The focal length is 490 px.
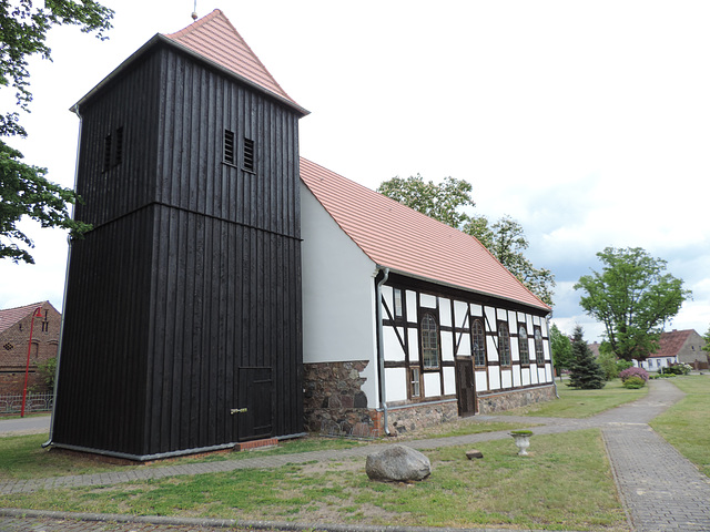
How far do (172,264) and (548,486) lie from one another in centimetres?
829

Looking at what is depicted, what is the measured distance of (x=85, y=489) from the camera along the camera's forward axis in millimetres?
7504

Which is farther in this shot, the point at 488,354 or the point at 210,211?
the point at 488,354

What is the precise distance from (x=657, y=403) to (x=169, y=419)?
19.3m

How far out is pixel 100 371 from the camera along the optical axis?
11.2 metres

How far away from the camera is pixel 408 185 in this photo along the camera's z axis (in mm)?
32344

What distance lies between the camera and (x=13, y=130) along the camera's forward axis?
10.8 meters

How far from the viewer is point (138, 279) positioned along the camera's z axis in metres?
10.7

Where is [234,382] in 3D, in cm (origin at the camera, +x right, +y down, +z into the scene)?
(-279, 272, 1142)

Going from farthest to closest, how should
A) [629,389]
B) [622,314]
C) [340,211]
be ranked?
1. [622,314]
2. [629,389]
3. [340,211]

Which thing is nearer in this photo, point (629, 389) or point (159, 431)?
point (159, 431)

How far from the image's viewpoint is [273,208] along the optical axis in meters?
13.4

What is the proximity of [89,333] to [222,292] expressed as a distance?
136 inches

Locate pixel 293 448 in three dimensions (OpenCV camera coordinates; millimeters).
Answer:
(-1400, 4150, 11188)

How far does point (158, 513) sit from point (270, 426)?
6.12 metres

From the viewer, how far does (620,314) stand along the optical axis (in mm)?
51875

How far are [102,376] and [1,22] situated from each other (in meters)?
7.61

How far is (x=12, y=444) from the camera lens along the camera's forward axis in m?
13.3

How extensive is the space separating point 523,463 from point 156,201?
351 inches

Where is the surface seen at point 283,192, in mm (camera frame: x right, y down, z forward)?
(-2008, -2070, 13805)

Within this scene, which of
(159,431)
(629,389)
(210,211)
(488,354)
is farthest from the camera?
(629,389)

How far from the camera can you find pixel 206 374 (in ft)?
35.6

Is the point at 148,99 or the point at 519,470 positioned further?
the point at 148,99
